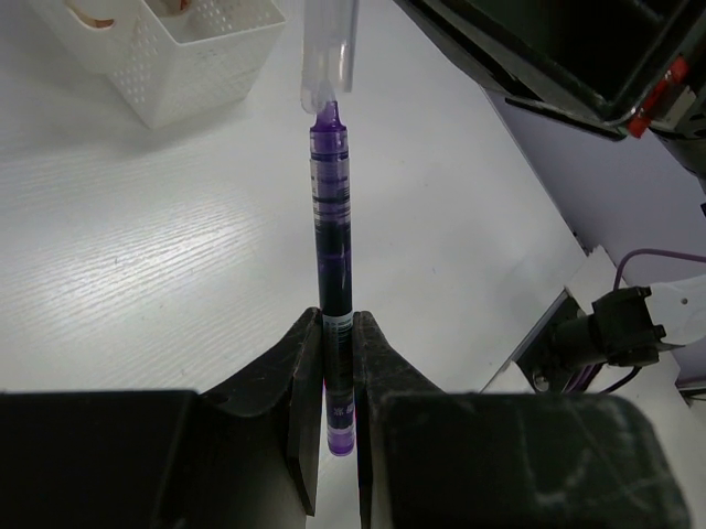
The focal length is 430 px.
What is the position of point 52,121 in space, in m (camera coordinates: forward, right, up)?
(0.329, -0.234, 0.115)

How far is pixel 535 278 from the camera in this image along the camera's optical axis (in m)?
0.63

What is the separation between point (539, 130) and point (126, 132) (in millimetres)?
680

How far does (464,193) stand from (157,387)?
1.523 feet

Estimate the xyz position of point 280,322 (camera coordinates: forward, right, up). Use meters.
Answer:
(0.376, -0.066, -0.045)

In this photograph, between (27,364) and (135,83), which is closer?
(27,364)

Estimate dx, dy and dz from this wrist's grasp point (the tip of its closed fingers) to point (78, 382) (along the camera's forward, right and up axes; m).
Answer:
(0.129, -0.175, -0.057)

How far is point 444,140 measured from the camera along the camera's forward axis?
62.7 centimetres

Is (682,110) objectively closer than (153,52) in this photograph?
Yes

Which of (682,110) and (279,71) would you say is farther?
(279,71)

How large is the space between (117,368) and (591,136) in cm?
76.5

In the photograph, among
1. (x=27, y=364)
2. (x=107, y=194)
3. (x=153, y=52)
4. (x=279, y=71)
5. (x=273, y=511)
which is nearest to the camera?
(x=273, y=511)

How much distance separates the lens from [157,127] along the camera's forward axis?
1.227ft

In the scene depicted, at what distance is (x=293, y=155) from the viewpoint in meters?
0.45

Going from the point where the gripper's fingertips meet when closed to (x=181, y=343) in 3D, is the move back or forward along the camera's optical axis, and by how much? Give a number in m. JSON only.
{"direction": "forward", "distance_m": 0.174}

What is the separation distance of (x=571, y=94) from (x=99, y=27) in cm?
31.5

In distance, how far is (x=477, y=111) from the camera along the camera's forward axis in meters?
0.71

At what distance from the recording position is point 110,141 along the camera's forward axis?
1.146ft

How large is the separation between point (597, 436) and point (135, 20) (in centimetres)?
37.1

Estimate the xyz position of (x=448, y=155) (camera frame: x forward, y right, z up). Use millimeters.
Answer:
(618, 132, 165)

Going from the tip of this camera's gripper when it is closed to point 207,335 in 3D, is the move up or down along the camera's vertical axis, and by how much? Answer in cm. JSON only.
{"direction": "down", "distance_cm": 3.5}

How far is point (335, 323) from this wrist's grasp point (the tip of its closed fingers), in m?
0.03

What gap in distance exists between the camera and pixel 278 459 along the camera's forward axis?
6.8cm

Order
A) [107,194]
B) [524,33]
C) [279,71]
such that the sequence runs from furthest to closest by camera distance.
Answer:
1. [279,71]
2. [107,194]
3. [524,33]

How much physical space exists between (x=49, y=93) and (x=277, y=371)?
36.9 cm

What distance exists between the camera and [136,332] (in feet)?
1.01

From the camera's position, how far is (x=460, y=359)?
485mm
